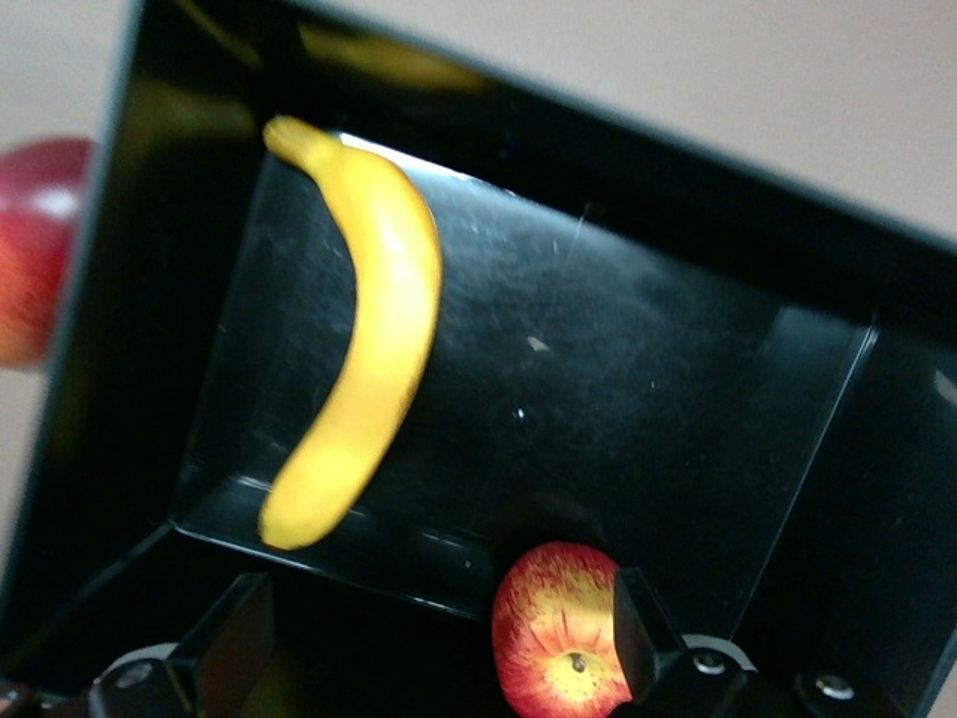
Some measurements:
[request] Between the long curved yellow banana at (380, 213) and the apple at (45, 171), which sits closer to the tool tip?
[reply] long curved yellow banana
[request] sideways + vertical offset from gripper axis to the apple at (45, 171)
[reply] 0.156 m to the left, then 0.131 m up
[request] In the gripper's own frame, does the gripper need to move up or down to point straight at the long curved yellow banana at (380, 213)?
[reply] up
